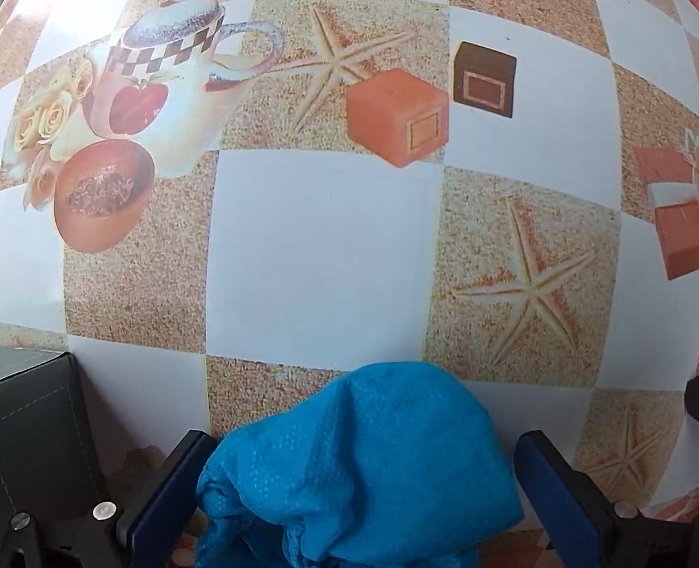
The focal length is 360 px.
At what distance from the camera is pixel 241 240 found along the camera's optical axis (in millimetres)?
99

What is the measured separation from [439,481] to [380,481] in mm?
14

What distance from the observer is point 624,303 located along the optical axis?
95mm

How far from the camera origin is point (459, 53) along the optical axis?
92 mm

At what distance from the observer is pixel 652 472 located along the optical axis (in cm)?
9.8

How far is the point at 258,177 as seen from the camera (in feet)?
0.319

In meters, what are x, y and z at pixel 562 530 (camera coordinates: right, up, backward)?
(0.053, -0.059, -0.060)

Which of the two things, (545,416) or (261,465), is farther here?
(545,416)

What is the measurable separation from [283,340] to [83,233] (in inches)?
3.37

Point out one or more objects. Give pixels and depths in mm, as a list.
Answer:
- checkered tablecloth (316, 251): 98 mm

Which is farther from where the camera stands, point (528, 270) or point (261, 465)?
point (528, 270)

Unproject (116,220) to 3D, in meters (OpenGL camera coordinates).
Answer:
(-0.078, 0.024, -0.100)

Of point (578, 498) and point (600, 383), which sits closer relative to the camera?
point (578, 498)

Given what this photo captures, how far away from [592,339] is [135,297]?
0.152m

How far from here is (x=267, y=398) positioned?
102 millimetres

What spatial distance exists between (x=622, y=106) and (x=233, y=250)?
14.5 centimetres

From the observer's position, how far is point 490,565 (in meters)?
0.104

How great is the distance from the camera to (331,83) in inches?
3.71
